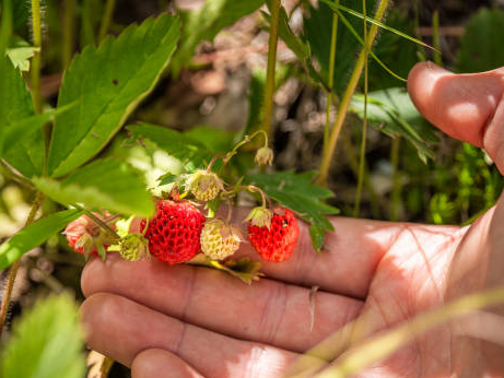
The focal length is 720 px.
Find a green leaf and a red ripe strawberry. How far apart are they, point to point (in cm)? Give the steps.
Green leaf: at (108, 90), depth: about 18.1 cm
Red ripe strawberry: at (174, 232), depth: about 19.9 cm
Difference across the image: about 3.9 cm
Depth difference = 19.9 - 18.1 = 1.8 cm
Distance = sqrt(difference across the image^2 + depth difference^2) = sqrt(3.9^2 + 1.8^2) = 4.3 cm
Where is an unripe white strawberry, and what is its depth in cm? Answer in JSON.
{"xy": [220, 239], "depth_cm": 20.0}
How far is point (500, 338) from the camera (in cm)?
17.0
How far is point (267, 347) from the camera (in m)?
0.221
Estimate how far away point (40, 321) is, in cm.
13.7
